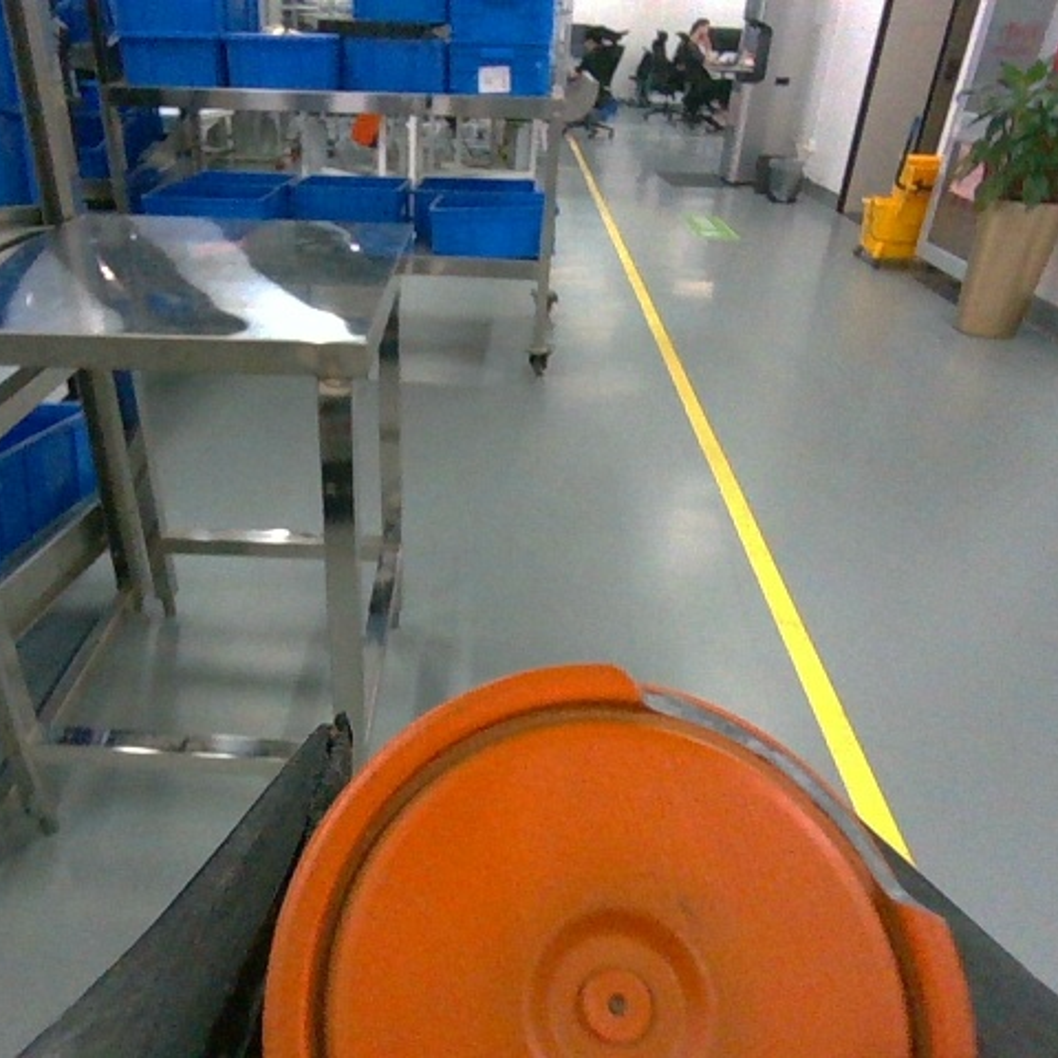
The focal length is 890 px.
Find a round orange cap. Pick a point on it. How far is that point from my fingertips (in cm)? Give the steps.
Where the fingertips would meet: pixel (518, 749), depth: about 10.1 cm
Round orange cap: pixel (611, 882), depth: about 6.4 cm
Forward = object depth - fingertip depth = 6.4 - 10.1 = -3.7 cm
Right of the fingertips: about 0.3 cm
Down from the fingertips: about 0.1 cm
Total distance = sqrt(forward^2 + right^2 + down^2) = sqrt((-3.7)^2 + 0.3^2 + 0.1^2) = 3.7 cm
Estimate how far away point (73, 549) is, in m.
1.600
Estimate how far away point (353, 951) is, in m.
0.070
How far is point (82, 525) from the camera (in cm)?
163.6
